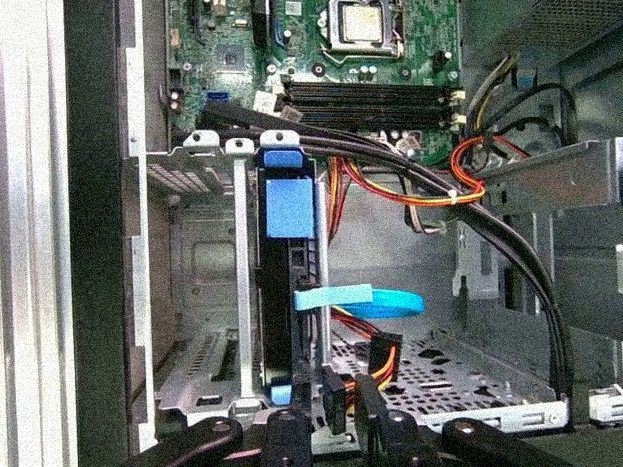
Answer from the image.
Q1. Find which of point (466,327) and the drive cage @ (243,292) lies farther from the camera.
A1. point (466,327)

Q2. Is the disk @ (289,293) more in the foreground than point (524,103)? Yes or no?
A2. yes

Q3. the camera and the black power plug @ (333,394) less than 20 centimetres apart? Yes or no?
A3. yes

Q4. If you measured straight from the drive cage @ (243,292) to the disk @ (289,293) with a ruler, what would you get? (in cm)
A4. roughly 2.1 centimetres

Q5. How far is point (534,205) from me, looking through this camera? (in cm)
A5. roughly 25.3 centimetres

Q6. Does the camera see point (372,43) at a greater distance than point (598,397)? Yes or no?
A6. yes

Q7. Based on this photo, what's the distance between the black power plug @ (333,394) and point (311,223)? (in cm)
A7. roughly 7.4 centimetres

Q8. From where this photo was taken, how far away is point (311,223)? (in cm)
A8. roughly 17.5 centimetres

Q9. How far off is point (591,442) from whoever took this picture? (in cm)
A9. roughly 17.7 centimetres

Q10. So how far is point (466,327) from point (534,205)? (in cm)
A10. roughly 13.9 centimetres

